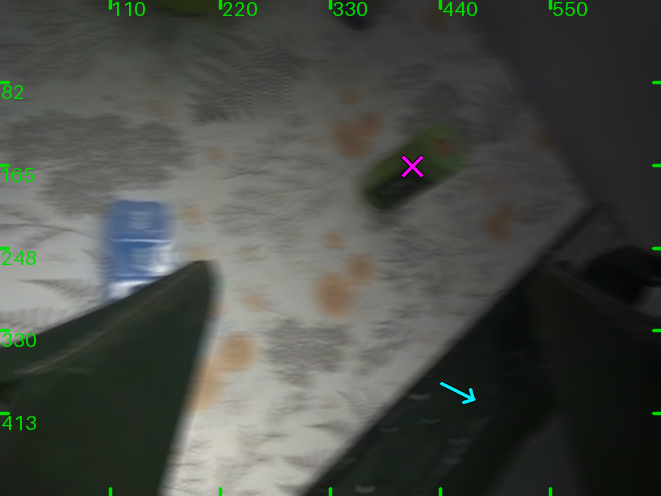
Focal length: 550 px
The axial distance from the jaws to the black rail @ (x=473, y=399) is 122 millimetres.
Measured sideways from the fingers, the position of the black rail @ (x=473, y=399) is 96 millimetres to the right.
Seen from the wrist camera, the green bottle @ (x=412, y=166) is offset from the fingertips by 30 millimetres to the right.
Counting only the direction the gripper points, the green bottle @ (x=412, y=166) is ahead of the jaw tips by 265 millimetres.
